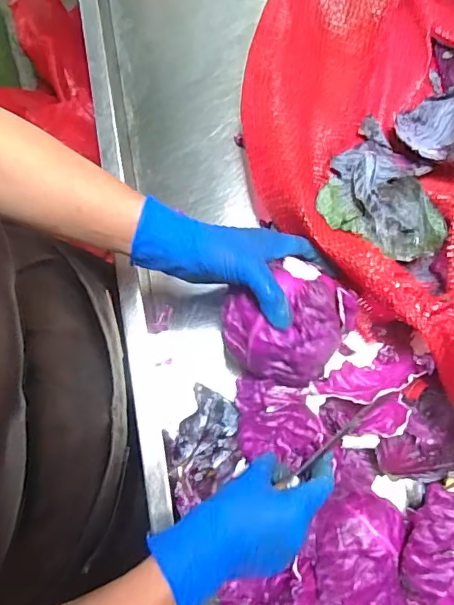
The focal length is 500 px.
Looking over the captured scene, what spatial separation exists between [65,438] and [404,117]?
487 millimetres

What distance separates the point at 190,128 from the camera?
61.0 centimetres

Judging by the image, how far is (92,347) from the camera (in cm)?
42.4

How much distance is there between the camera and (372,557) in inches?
16.31

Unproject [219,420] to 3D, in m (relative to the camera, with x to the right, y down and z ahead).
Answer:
(-0.001, 0.119, 0.490)

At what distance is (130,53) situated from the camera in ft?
2.123

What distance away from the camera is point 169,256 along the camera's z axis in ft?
1.370

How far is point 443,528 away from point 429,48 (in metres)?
0.522

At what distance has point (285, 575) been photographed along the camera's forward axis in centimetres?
42.8

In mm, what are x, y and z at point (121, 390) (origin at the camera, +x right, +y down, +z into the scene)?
(-89, 81, 460)

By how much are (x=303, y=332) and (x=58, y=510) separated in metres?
0.230

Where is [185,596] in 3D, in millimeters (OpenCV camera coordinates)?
(-25, 214, 358)

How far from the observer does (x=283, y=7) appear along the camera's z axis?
551mm

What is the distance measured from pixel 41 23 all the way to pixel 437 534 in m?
1.517

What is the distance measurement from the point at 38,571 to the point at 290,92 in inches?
19.04

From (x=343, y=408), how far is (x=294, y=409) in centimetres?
5.4

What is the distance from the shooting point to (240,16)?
0.637 meters

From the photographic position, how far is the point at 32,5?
4.657 ft
